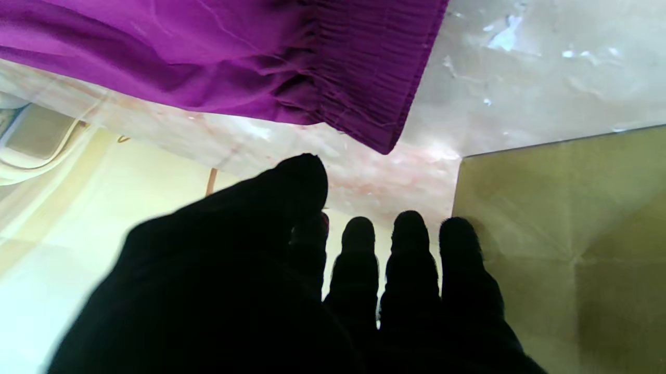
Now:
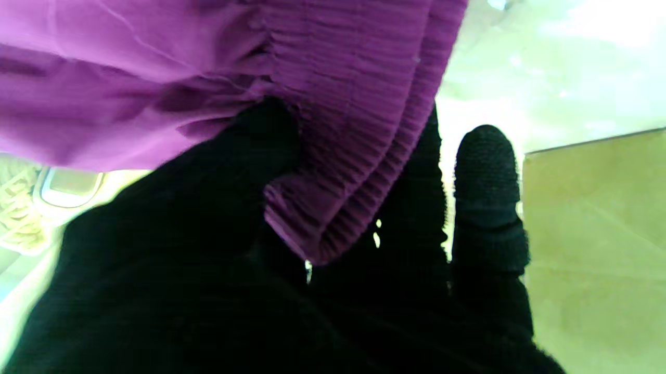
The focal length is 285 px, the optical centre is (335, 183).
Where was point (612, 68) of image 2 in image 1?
[518, 89]
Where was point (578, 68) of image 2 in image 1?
[495, 85]
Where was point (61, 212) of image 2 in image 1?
[18, 173]
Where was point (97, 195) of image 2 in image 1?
[61, 162]
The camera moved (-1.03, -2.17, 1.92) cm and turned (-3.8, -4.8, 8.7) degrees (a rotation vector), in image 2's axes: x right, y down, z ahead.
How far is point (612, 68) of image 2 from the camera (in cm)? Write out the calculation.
Same point in image 1: (518, 89)
Lens distortion: small
With the camera's turn undone = (518, 89) rotated by (3.8, 4.8, -8.7) degrees = (540, 30)
Parallax in x = 540 - 612 = -72 px
Pixels from centre = 540 - 335 = 205 px
Depth = (focal length * move right - pixels from centre * move ahead) / parallax = (285 * (-1.03) - 205 * 1.92) / (-72) = (-293.55 - 393.6) / (-72) = -687.15 / (-72) = 9.5 cm
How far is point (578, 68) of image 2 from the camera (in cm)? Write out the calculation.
Same point in image 1: (495, 85)
Lens distortion: small
With the camera's turn undone = (495, 85) rotated by (3.8, 4.8, -8.7) degrees = (513, 30)
Parallax in x = 513 - 578 = -65 px
Pixels from centre = 513 - 335 = 178 px
Depth = (focal length * move right - pixels from centre * move ahead) / parallax = (285 * (-1.03) - 178 * 1.92) / (-65) = (-293.55 - 341.76) / (-65) = -635.31 / (-65) = 9.8 cm
